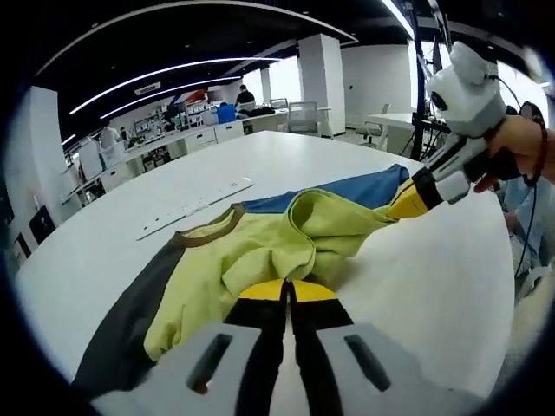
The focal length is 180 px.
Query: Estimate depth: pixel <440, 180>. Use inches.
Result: That's 4.6 inches.
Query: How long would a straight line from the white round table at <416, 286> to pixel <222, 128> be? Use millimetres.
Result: Just about 2369 millimetres.
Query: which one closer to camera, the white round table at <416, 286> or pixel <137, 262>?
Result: Pretty sure it's the white round table at <416, 286>.
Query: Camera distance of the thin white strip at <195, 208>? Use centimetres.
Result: 34.6 centimetres or so.
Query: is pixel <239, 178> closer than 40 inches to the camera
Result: Yes.
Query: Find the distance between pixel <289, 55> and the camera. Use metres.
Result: It's about 4.438 metres away.
